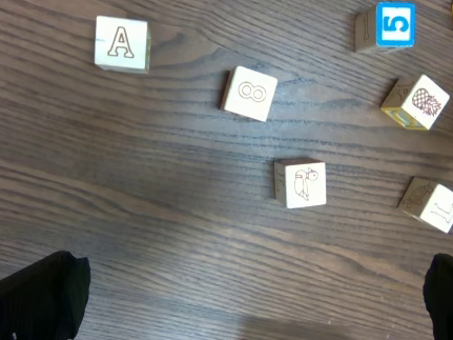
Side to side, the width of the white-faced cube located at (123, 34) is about 1.2 inches.
